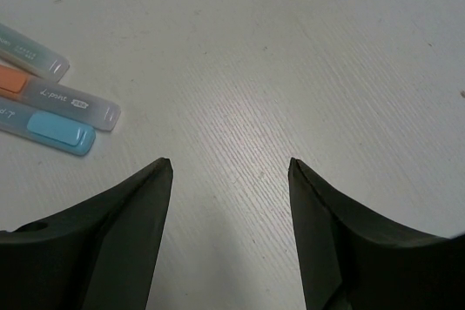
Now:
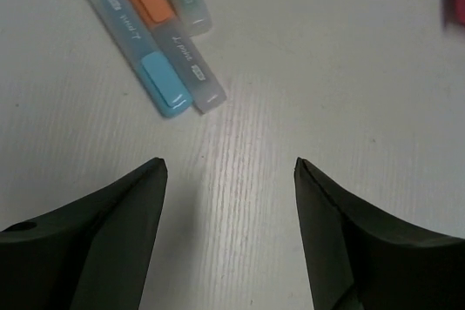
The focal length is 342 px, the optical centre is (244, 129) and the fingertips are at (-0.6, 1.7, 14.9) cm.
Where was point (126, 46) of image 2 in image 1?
[9, 126]
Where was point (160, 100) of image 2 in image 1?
[65, 146]
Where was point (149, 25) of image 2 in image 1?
[14, 98]
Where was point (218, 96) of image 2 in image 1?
[110, 109]
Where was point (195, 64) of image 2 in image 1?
[73, 99]
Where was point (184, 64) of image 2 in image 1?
[64, 106]
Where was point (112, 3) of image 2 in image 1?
out of view
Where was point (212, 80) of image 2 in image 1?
[96, 101]
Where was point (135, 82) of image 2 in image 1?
[39, 148]
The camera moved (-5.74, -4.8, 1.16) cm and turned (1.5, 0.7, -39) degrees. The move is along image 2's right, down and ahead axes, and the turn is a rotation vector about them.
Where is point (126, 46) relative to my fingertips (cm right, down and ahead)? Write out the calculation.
Same point in image 1: (9, 126)
Lens distortion: small
With the camera's turn undone = (9, 126) rotated by (-1.5, -0.7, 39) degrees = (56, -15)
Shift in x = 56 - 126 = -70 px
Pixels from centre = 56 - 244 = -188 px
Depth = (focal length * move right - pixels from centre * move ahead) / shift = (342 * (-5.74) - (-188) * 1.16) / (-70) = (-1963.08 - (-218.08)) / (-70) = -1745 / (-70) = 24.9 cm
Right of the camera = (x - centre x) * depth / focal length = (126 - 244) * 24.9 / 342 = -8.6 cm
Down from the camera = (y - centre y) * depth / focal length = (46 - 129) * 24.9 / 342 = -6.0 cm
Offset = (right, down, depth) - fingertips = (-8.6, -6.0, 24.9) - (-0.6, 1.7, 14.9) = (-8.0, -7.7, 10.0) cm
Would closing now pinch that exact spot? no
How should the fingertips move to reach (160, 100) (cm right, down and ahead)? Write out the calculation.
Same point in image 1: (65, 146)
Lens distortion: small
With the camera's turn undone = (65, 146) rotated by (-1.5, -0.7, 39) degrees = (87, 36)
Shift in x = 87 - 160 = -73 px
Pixels from centre = 87 - 244 = -157 px
Depth = (focal length * move right - pixels from centre * move ahead) / shift = (342 * (-5.74) - (-157) * 1.16) / (-73) = (-1963.08 - (-182.12)) / (-73) = -1780.96 / (-73) = 24.4 cm
Right of the camera = (x - centre x) * depth / focal length = (160 - 244) * 24.4 / 342 = -6.0 cm
Down from the camera = (y - centre y) * depth / focal length = (100 - 129) * 24.4 / 342 = -2.1 cm
Offset = (right, down, depth) - fingertips = (-6.0, -2.1, 24.4) - (-0.6, 1.7, 14.9) = (-5.4, -3.8, 9.5) cm
Would closing now pinch that exact spot? no
